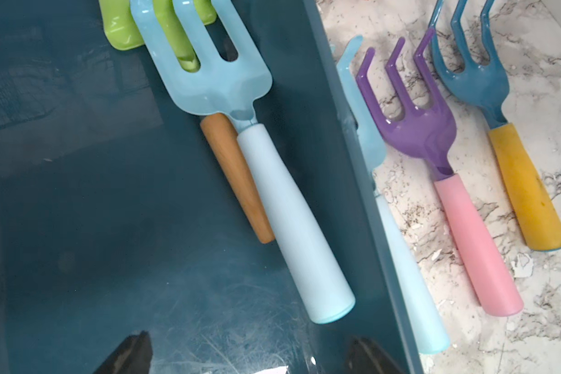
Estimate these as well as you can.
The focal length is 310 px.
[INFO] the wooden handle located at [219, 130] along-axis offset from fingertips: 0.11m
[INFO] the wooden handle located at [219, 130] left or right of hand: left
